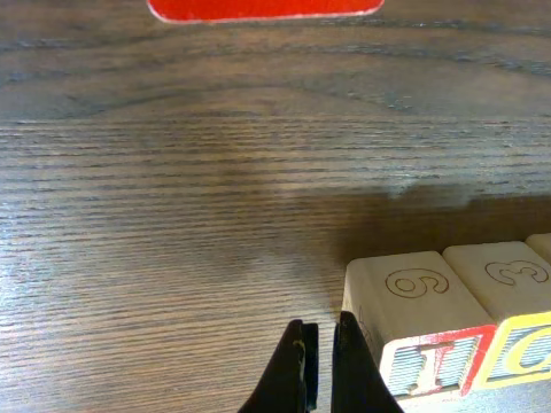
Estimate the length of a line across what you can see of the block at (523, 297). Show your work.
Real span ≈ 4.1 cm
Edge pixels: (511, 242), (542, 379)
Span in pixels = √((542 − 511)² + (379 − 242)²) = 140 px
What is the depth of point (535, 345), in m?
0.10
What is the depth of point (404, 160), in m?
0.10
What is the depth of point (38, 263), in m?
0.09
